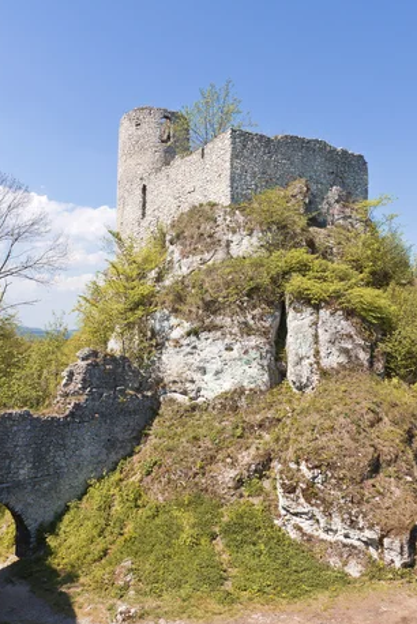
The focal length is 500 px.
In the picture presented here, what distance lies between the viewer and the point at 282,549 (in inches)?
564

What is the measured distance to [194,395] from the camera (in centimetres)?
1911

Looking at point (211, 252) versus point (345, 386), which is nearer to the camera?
point (345, 386)

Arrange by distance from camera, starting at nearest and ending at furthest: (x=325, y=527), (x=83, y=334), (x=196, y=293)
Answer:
(x=325, y=527)
(x=196, y=293)
(x=83, y=334)

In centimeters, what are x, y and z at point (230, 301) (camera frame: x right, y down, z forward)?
(86, -40, 1922)

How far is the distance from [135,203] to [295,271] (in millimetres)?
11329

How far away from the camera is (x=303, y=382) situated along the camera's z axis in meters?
18.1

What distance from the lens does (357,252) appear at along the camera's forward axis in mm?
20551

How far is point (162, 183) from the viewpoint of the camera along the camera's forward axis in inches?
1000

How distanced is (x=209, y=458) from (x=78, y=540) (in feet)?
16.3

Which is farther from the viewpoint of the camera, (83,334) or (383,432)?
(83,334)

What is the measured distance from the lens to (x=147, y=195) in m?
26.4

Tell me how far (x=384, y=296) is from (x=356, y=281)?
3.81 ft

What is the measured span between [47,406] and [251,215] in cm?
1126

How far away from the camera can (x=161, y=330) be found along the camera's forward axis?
2038cm

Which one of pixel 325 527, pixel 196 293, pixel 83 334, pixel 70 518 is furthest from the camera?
pixel 83 334

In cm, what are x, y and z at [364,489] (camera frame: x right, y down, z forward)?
(444, 507, 1446)

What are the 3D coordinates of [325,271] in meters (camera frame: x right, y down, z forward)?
(4.45, -1.55, 19.29)

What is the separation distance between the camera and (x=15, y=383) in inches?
788

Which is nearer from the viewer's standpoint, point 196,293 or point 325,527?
point 325,527

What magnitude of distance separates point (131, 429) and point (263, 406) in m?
5.14

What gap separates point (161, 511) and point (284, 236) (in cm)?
1155

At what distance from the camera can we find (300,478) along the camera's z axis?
1491 cm
